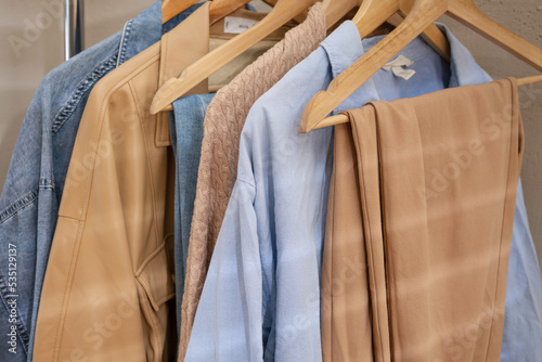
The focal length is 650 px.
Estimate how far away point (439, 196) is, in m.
1.05
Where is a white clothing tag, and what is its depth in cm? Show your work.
Location: (237, 24)
Edges: (224, 25), (257, 23)
Size in pixels = √((257 - 224)² + (25 - 23)²) = 33 px
Actual size ≈ 6.0 cm
Distance from the camera = focal length × actual size / size in pixels = 650 × 6.0 / 33 = 118.2 cm
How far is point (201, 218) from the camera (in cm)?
99.2
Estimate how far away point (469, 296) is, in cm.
108.6
